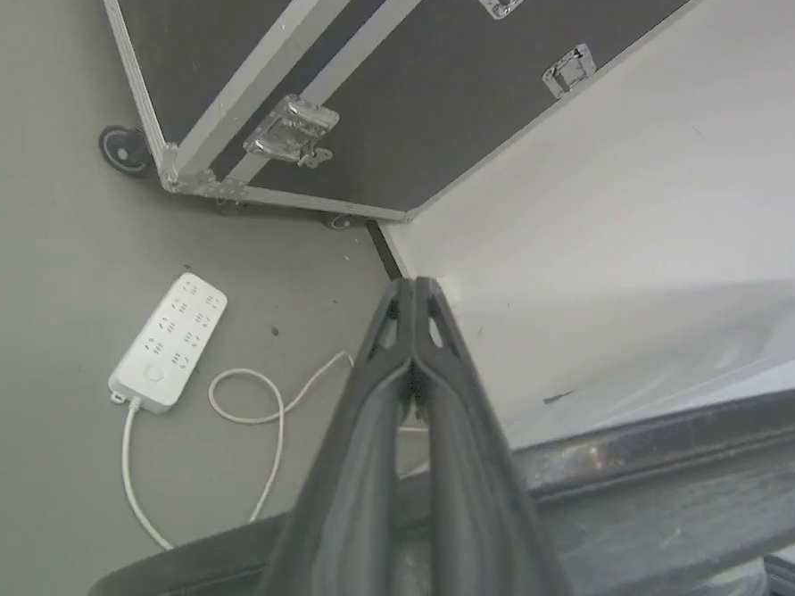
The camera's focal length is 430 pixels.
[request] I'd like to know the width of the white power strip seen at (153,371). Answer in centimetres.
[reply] I'd say 9.8 centimetres.
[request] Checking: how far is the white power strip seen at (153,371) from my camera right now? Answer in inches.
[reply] Its depth is about 25.2 inches.
